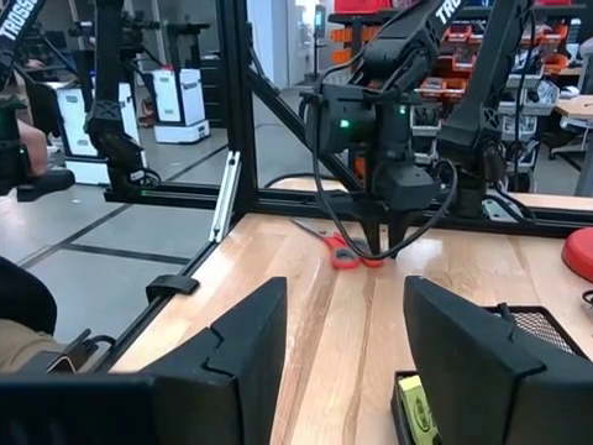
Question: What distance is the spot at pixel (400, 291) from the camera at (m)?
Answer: Close to 0.474 m.

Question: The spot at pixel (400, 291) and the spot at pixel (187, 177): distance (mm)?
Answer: Roughly 2900 mm.

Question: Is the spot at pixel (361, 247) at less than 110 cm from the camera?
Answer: Yes.

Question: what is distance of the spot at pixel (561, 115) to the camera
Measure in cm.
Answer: Its depth is about 194.1 cm.

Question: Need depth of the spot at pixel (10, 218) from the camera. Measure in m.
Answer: I'd say 2.702 m.

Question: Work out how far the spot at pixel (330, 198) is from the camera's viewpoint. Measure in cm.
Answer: The depth is 49.7 cm.

